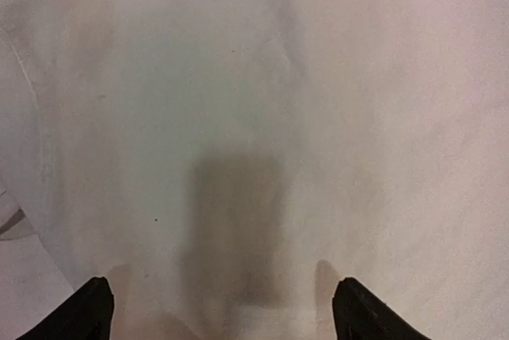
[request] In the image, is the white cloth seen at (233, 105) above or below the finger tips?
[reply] above
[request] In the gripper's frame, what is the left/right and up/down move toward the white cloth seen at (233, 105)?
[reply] right 0.4 centimetres and up 4.3 centimetres
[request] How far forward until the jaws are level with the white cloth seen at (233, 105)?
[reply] about 6.0 centimetres
